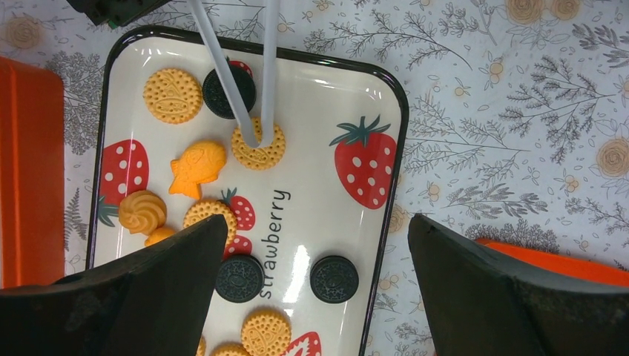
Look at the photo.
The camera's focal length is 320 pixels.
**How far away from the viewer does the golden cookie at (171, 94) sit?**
About 10.9 inches.

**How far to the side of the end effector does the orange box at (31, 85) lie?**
Left by 8.8 inches.

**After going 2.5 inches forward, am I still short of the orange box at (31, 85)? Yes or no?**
Yes.

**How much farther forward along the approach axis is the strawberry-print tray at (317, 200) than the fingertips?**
About 4.0 inches.

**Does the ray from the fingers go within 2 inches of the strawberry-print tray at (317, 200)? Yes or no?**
No.

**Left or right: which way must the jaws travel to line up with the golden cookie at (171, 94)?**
Left.

